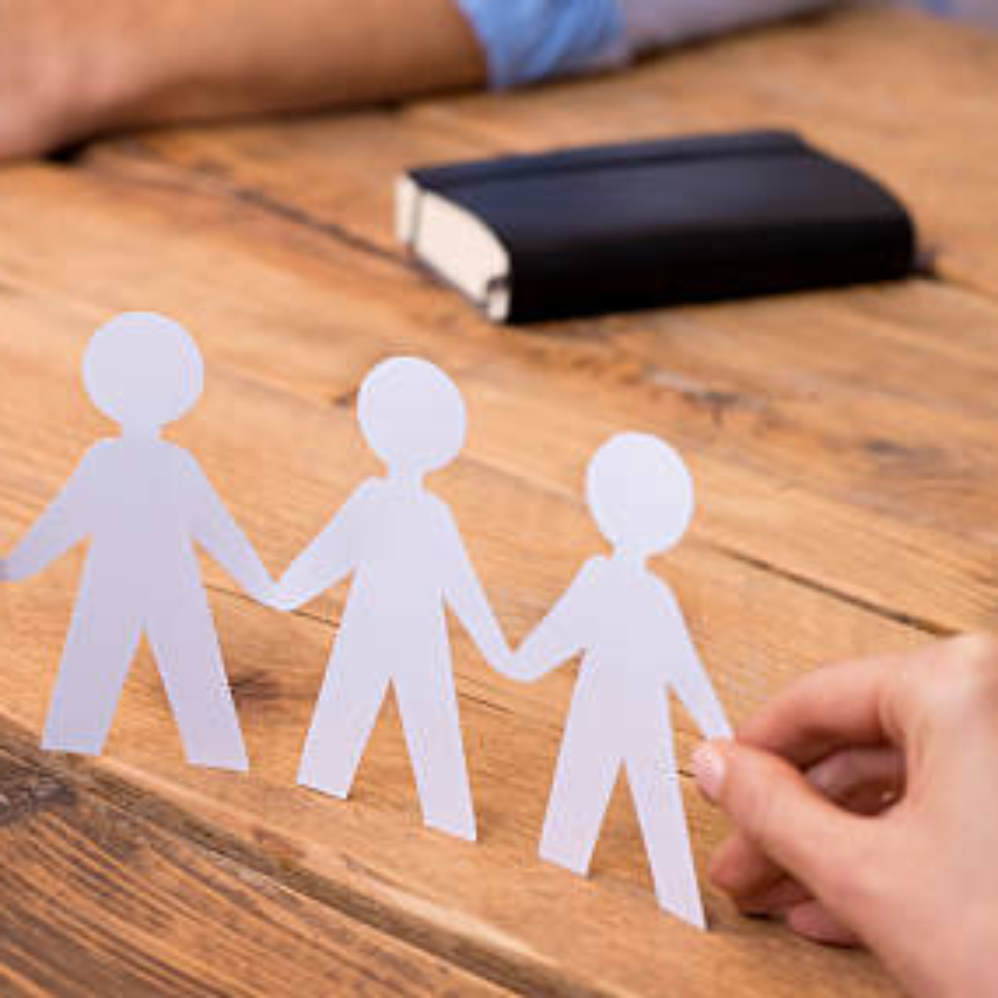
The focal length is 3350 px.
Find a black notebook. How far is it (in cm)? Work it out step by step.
Pixel: (653, 225)
Endpoints: (400, 232), (908, 218)
Apparent span = √((908 - 400)² + (232 - 218)²) = 508 px
Actual span ≈ 16.1 cm
Depth = focal length × actual span / apparent span = 3350 × 16.1 / 508 = 106.2 cm
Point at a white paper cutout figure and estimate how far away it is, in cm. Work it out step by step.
Pixel: (625, 674)
Endpoints: (628, 435), (663, 908)
Apparent span = √((663 - 628)² + (908 - 435)²) = 474 px
Actual span ≈ 11.2 cm
Depth = focal length × actual span / apparent span = 3350 × 11.2 / 474 = 79.2 cm
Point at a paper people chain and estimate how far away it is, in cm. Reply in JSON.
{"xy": [113, 597], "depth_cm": 82.7}
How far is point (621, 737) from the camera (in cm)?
79.9
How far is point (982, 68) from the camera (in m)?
1.254
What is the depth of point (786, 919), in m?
0.790
